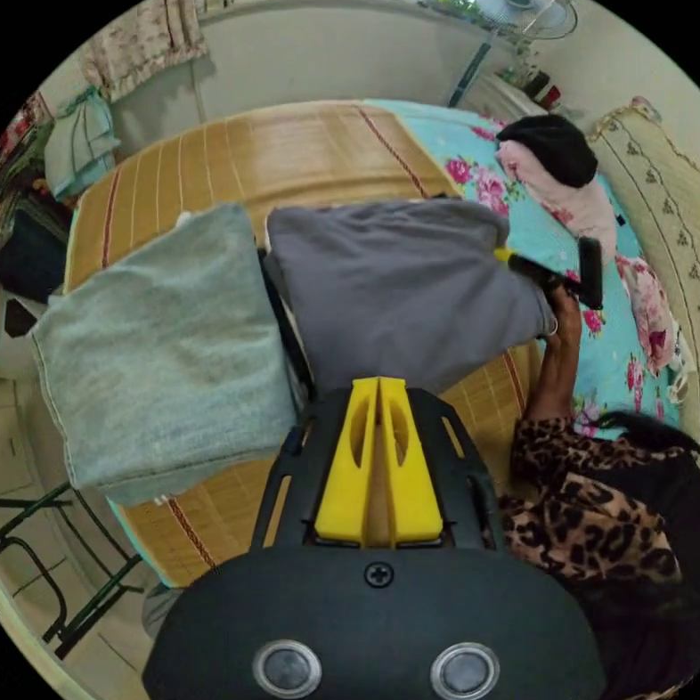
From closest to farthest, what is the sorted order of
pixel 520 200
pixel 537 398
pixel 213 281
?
pixel 213 281 → pixel 537 398 → pixel 520 200

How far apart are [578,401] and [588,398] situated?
0.056 meters

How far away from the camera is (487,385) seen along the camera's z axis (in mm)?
438

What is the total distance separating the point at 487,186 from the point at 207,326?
0.733 meters

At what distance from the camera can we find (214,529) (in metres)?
0.334

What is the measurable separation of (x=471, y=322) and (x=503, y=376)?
0.239 metres

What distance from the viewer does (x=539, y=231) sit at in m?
0.554

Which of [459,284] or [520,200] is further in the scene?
[520,200]

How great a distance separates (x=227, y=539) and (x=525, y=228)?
39.10 inches

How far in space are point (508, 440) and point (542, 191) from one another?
769mm

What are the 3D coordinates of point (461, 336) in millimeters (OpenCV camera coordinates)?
(135, -19, 287)

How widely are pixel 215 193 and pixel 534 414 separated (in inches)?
30.85

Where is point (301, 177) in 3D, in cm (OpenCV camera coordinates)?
(-10.6, -36.4, 46.1)

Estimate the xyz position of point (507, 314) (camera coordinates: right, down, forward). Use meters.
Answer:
(0.211, -0.053, 0.298)

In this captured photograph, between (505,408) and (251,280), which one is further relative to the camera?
(505,408)

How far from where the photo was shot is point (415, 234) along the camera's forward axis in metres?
0.316

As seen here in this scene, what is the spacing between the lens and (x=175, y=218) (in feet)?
1.325

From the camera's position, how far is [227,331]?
273 mm

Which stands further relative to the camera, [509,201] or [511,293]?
[509,201]

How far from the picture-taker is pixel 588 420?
47.1 centimetres

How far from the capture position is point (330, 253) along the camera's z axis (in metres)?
0.293

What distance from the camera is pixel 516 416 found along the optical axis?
437 millimetres

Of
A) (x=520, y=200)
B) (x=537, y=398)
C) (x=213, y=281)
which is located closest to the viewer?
(x=213, y=281)
